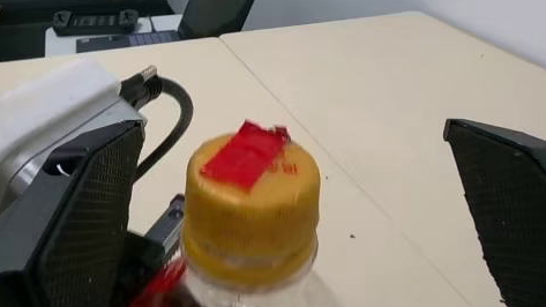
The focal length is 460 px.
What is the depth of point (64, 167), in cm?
7.5
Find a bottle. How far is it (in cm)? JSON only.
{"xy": [242, 302], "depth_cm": 9.1}
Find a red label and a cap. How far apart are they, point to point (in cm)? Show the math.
Red label: pixel (249, 152), depth ≈ 9.4 cm
Cap: pixel (249, 237), depth ≈ 8.3 cm
Difference across the image ≈ 1.4 cm
Depth difference = 9.4 − 8.3 = 1.1 cm
Straight-line distance = √(difference across the image² + depth difference²) = √(1.4² + 1.1²) = 1.8 cm
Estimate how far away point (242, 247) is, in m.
0.084
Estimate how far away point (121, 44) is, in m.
1.008
